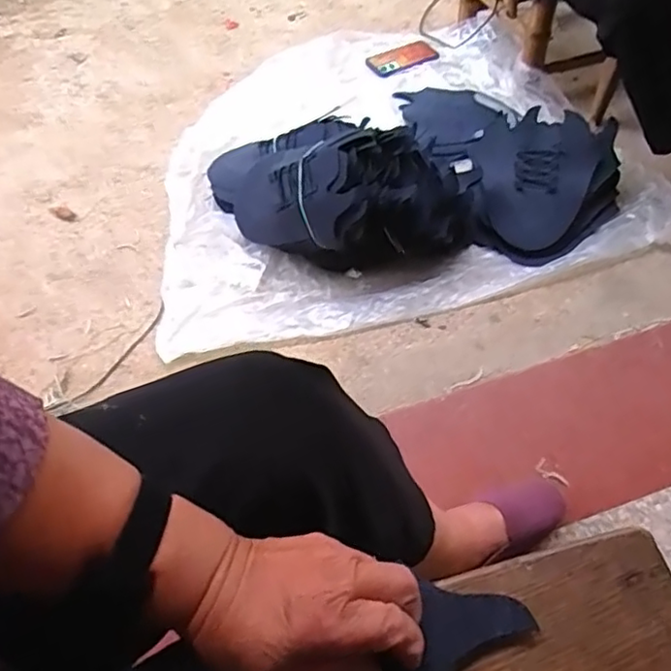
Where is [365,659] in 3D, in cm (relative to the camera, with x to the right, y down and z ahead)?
(1.5, 16.6, 32.5)

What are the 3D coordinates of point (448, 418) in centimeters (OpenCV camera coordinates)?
(15.3, 11.2, 85.9)

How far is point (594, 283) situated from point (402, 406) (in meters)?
0.400

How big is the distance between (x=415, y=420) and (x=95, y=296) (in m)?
0.546

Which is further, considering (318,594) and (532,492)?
(532,492)

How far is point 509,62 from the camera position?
4.352 ft

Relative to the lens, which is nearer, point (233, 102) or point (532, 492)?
point (532, 492)

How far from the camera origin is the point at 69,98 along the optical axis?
130.6cm

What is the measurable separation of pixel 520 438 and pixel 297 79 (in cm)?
86.7

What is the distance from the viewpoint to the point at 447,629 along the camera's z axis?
35.8 cm

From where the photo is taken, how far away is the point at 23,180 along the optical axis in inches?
46.59

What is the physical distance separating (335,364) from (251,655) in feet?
2.061

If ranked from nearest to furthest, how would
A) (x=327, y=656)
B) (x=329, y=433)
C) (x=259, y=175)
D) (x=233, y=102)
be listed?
(x=327, y=656), (x=329, y=433), (x=259, y=175), (x=233, y=102)

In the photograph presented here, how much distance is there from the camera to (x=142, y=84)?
131.6 centimetres

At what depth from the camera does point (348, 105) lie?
4.268 feet

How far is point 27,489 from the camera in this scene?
283 mm

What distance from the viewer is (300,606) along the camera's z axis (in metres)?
0.320

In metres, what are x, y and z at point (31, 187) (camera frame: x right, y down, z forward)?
(-0.562, -0.273, 1.171)

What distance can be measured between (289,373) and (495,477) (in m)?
0.463

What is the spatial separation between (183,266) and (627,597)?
0.822 metres

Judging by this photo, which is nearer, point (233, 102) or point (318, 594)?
point (318, 594)

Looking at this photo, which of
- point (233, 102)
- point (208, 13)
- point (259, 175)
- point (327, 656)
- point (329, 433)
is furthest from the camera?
point (208, 13)

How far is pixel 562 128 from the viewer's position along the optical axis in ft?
3.546
